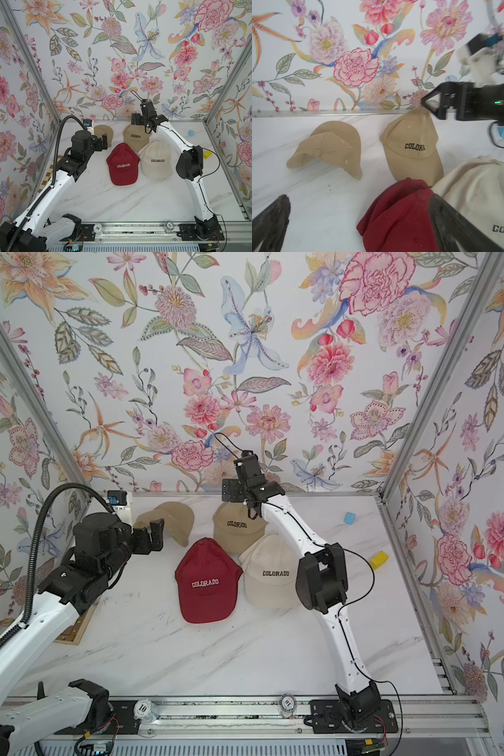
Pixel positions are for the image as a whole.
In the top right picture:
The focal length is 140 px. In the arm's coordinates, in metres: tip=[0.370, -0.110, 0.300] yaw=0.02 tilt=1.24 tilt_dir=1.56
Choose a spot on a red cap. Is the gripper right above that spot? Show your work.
Red cap: pixel (398, 218)
Where the gripper would land: (347, 247)
Gap right in the image ≈ 0.084 m
Gap up in the image ≈ 0.029 m
Image right, in the arm's axes = (cos(yaw), sin(yaw)) = (cos(0.02), sin(0.02)) = (1.000, 0.020)
Image up, in the arm's axes = (-sin(yaw), cos(yaw)) = (-0.020, 1.000)
Move = gap right × image right + gap up × image up = 0.084 × (1.000, 0.020) + 0.029 × (-0.020, 1.000) = (0.083, 0.031) m
New position = tip + move = (0.370, -0.110) + (0.083, 0.031) = (0.453, -0.079) m
Distance to move = √(0.083² + 0.031²) = 0.089 m
Lined up (within 0.02 m)? 0.089 ≥ 0.02, so no
